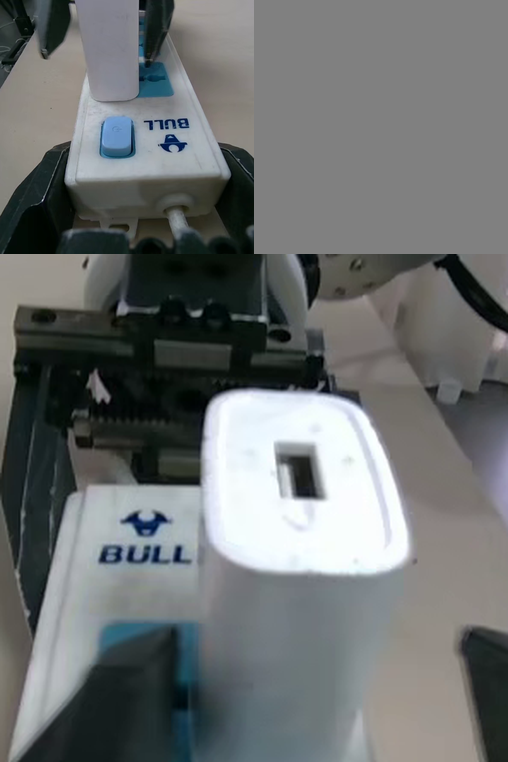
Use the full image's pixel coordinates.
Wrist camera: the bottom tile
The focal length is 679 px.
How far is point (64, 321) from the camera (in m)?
0.167
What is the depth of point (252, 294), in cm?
16.2
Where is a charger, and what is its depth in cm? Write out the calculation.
Position in the image: (297, 615)
Edge pixels: (203, 591), (398, 599)
Size in pixels = √((398 − 203)² + (599 − 591)²) = 195 px
Physical size ≈ 2.4 cm
Distance = focal length × physical size ÷ size in pixels = 679 × 2.4 ÷ 195 = 8.4 cm
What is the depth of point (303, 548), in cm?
8.1
